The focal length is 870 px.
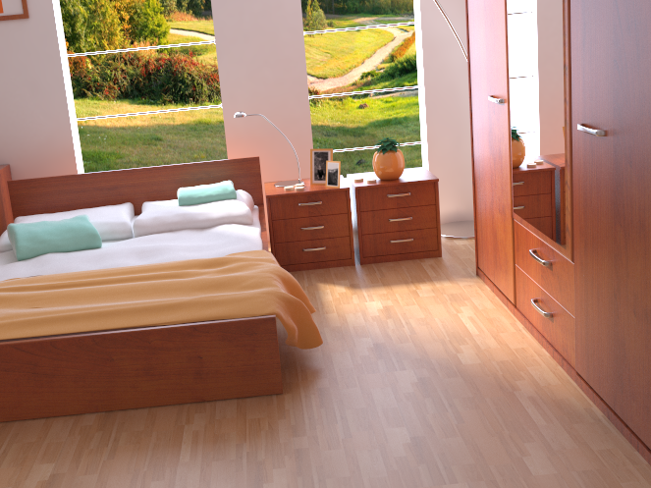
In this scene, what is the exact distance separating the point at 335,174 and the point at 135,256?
3.81 ft

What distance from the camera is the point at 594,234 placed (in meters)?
2.75

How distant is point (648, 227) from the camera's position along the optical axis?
7.76ft

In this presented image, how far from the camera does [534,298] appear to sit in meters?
3.43

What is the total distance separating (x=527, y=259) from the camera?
3.50 meters

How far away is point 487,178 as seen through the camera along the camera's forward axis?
156 inches

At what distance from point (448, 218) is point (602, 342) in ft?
8.60

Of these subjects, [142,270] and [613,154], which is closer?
[613,154]

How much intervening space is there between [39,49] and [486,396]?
330cm

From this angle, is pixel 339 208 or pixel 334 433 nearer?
pixel 334 433

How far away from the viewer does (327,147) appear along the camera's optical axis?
721 centimetres

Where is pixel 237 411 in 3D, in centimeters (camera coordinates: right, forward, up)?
(-31, 304, -58)

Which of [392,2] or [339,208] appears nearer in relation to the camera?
[339,208]

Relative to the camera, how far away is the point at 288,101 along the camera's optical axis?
509 cm

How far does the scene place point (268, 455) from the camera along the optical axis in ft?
8.94

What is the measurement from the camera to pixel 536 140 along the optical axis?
10.5ft

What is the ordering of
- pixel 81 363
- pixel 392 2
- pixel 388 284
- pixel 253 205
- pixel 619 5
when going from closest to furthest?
pixel 619 5, pixel 81 363, pixel 388 284, pixel 253 205, pixel 392 2

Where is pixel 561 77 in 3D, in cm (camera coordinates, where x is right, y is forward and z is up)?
(77, 288, 55)

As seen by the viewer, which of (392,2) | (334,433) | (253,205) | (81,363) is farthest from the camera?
(392,2)

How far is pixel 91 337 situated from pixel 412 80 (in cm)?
453

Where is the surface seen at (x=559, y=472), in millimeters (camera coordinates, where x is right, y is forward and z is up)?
(659, 2516, -646)

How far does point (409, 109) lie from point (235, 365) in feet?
14.2

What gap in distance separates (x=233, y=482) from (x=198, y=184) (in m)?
2.60
